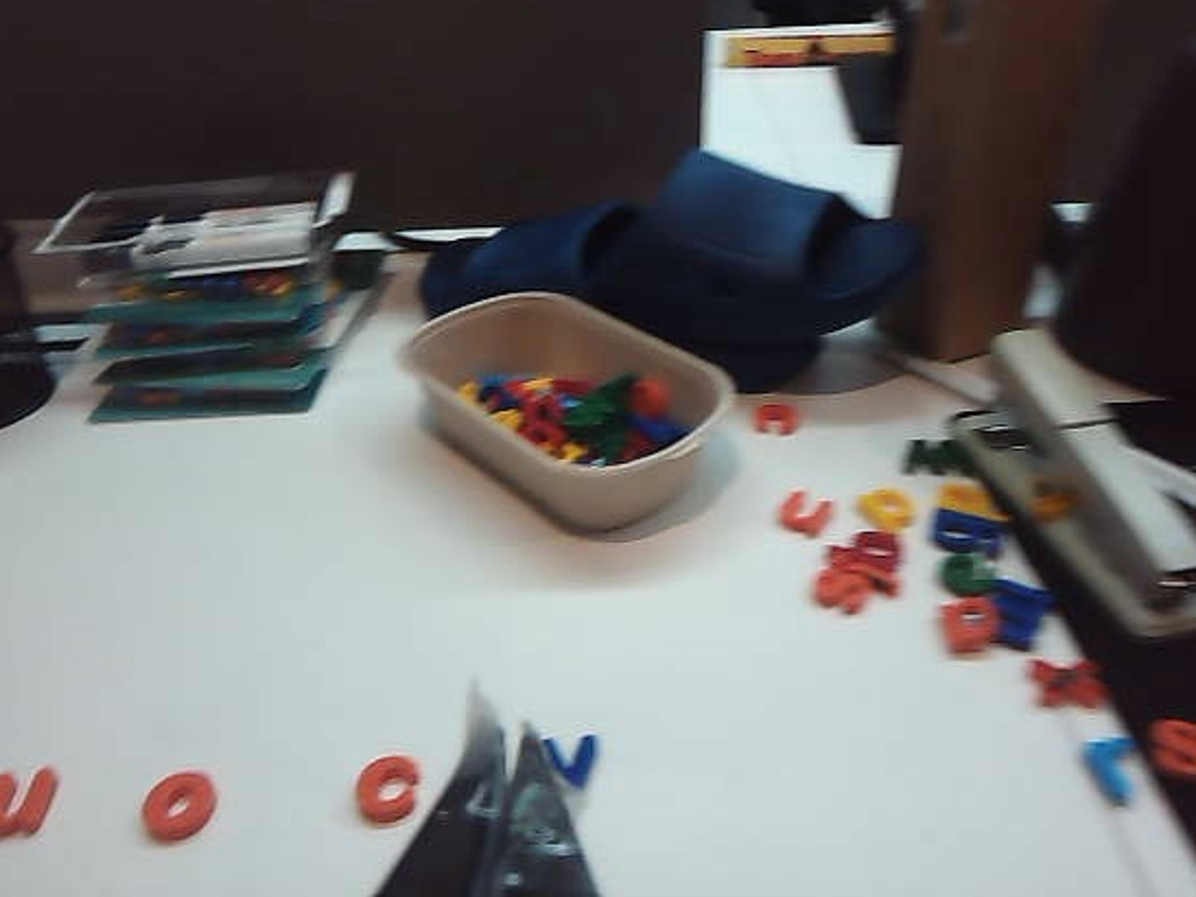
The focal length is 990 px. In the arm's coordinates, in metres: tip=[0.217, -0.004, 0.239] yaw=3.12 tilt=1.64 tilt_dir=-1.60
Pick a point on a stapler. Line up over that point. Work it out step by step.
Stapler: pixel (1092, 482)
Going straight down, the gripper lands: below the image
Offset right in the image ≈ 0.206 m
Offset up in the image ≈ 0.296 m
Image right, in the arm's axes = (cos(yaw), sin(yaw)) = (cos(3.12), sin(3.12)) = (-1.000, 0.022)
Image up, in the arm's axes = (-sin(yaw), cos(yaw)) = (-0.022, -1.000)
Move = offset right × image right + offset up × image up = 0.206 × (-1.000, 0.022) + 0.296 × (-0.022, -1.000) = (-0.213, -0.291) m
New position = tip + move = (0.217, -0.004) + (-0.213, -0.291) = (0.004, -0.295) m
Distance to move = √((-0.213)² + (-0.291)²) = 0.361 m
Lined up before moving (within 0.02 m)? 0.361 ≥ 0.02, so no
